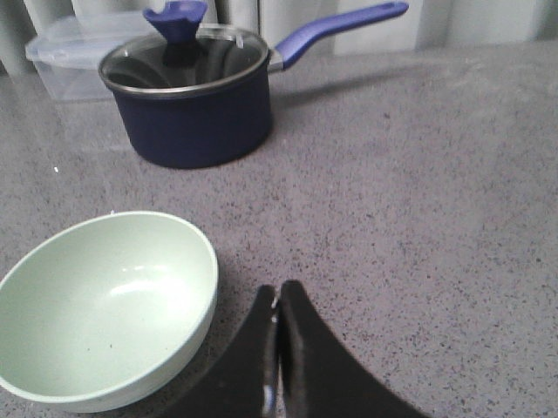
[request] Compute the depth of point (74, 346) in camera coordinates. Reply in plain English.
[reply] The scene depth at point (74, 346) is 0.289 meters.
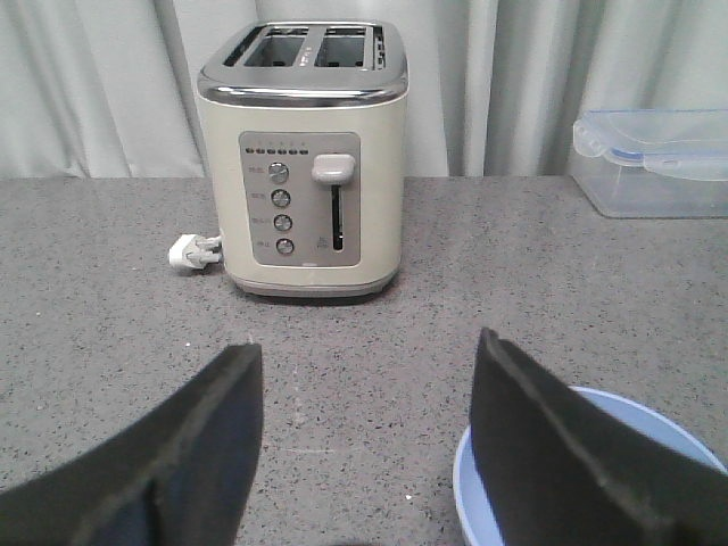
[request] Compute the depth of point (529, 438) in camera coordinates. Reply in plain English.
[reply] The scene depth at point (529, 438) is 0.090 meters.
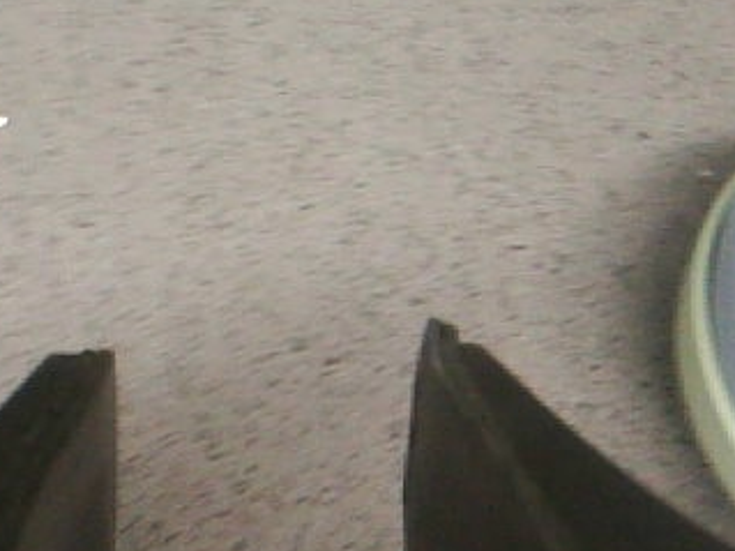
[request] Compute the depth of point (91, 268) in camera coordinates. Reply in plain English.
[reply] The scene depth at point (91, 268) is 0.320 meters.
